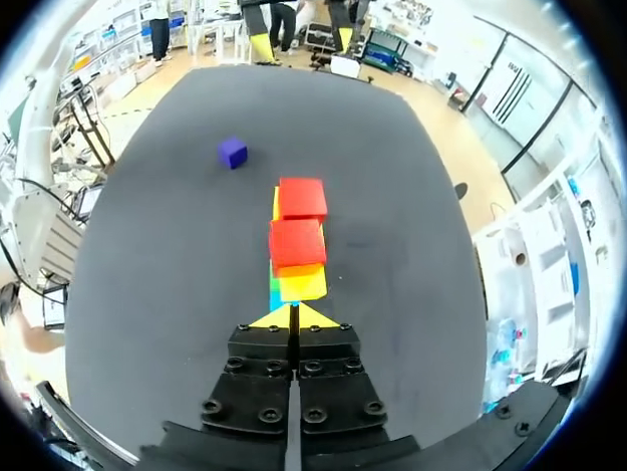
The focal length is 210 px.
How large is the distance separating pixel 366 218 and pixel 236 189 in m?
0.183

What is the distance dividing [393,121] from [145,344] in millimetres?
623

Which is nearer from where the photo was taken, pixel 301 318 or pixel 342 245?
pixel 301 318

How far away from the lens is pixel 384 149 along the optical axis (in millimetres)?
374

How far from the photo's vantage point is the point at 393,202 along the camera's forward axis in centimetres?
31.6

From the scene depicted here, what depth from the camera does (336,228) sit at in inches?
10.76

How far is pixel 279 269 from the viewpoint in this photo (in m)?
0.123

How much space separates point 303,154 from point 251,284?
214mm

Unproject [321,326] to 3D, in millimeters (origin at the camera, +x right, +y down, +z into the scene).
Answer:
(4, 39, 86)

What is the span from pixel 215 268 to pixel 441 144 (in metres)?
2.532

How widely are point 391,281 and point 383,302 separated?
31mm

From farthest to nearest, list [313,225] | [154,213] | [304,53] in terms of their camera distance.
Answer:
1. [304,53]
2. [154,213]
3. [313,225]

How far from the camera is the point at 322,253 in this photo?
0.125m

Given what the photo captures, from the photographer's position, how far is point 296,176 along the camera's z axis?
29.7 cm

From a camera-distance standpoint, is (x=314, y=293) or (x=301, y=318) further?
(x=314, y=293)

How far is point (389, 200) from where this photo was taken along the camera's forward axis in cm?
31.5

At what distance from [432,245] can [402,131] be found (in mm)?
292

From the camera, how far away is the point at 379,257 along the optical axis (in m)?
0.268

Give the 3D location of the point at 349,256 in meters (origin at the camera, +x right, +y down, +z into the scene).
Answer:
(0.045, 0.026, 0.260)

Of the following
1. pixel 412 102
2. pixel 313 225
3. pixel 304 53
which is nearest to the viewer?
pixel 313 225

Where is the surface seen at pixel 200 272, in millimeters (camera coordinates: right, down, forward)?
(-126, 43, 212)

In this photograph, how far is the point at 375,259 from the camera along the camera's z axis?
0.873 ft

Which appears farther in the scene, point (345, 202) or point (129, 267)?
point (345, 202)
